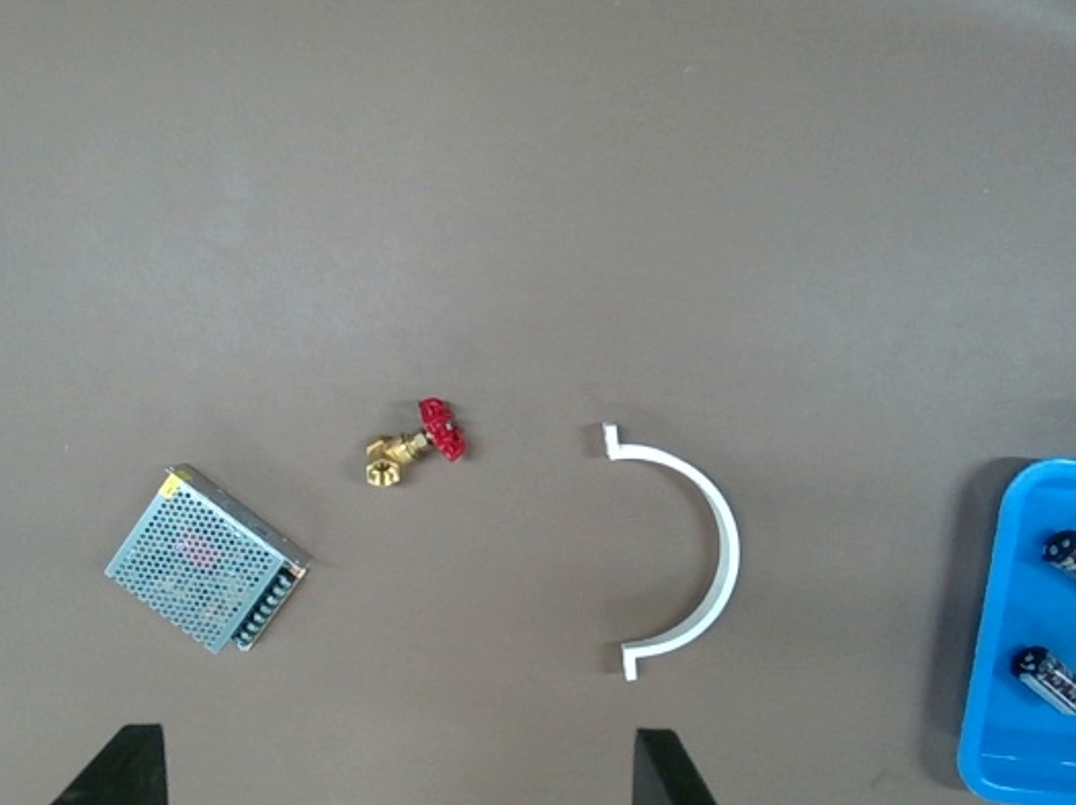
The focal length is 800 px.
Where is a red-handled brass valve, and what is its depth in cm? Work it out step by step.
Pixel: (390, 453)
Opposite edges: (367, 459), (456, 423)
Apparent size = √((456 - 367)² + (459 - 423)²) = 96 px
Physical size ≈ 7.2 cm
Depth = focal length × physical size / apparent size = 800 × 7.2 / 96 = 60.0 cm
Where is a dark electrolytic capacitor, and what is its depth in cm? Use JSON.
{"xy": [1042, 672], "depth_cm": 58.3}
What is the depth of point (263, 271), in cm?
61.3
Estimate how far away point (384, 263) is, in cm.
60.6
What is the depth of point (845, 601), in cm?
61.4
